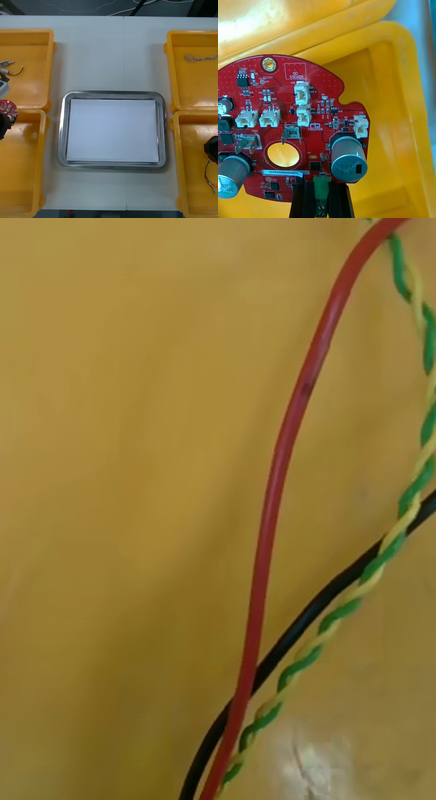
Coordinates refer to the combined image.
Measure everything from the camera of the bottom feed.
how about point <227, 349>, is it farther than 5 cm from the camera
yep
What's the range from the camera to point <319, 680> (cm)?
10.4 cm
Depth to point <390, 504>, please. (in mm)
97 mm
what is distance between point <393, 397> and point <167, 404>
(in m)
0.031 m
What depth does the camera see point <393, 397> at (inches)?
3.7 in
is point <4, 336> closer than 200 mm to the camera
yep
